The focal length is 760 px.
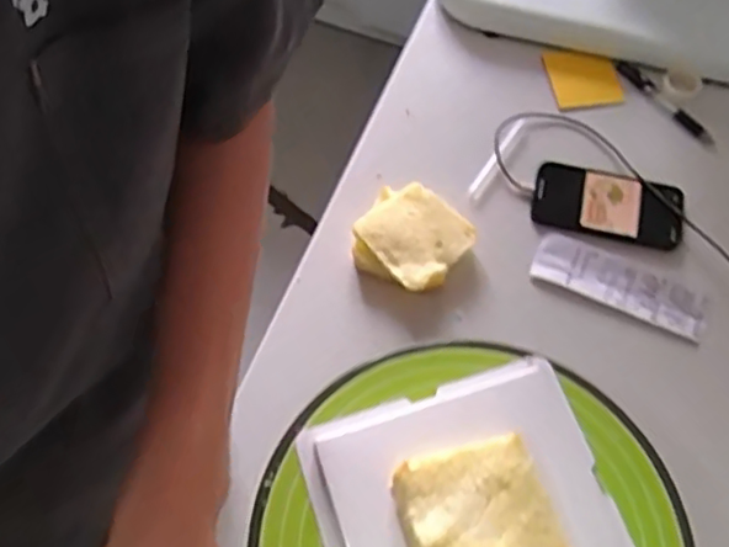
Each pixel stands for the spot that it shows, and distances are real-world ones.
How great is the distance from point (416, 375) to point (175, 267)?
23.0 cm

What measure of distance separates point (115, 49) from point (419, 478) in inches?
12.80

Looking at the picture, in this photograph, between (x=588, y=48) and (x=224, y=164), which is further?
(x=588, y=48)

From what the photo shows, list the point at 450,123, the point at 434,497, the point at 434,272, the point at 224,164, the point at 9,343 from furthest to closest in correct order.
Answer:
1. the point at 450,123
2. the point at 434,272
3. the point at 434,497
4. the point at 224,164
5. the point at 9,343

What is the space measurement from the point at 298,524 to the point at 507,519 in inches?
5.51

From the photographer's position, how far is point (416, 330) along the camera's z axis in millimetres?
720

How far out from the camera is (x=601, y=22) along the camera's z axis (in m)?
0.843

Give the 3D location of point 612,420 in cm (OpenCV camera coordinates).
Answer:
(17.8, 10.6, 55.0)

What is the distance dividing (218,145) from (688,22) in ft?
2.030

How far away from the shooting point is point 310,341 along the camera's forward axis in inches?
31.47

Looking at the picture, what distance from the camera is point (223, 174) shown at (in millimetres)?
403

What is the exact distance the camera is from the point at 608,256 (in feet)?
2.475

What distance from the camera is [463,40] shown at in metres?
0.861

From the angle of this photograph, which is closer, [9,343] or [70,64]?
[70,64]

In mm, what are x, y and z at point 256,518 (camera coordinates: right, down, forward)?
(-73, 165, 515)

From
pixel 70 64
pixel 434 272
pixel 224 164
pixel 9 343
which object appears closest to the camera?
pixel 70 64

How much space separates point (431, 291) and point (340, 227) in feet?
0.423

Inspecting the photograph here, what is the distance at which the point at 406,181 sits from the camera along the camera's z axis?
0.788 meters

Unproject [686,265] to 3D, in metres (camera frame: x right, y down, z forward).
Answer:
(0.314, -0.008, 0.747)

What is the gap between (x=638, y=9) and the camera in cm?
82.6

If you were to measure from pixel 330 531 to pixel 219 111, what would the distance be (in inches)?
11.19

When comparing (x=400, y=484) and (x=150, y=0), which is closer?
(x=150, y=0)

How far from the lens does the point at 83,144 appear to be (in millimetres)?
291
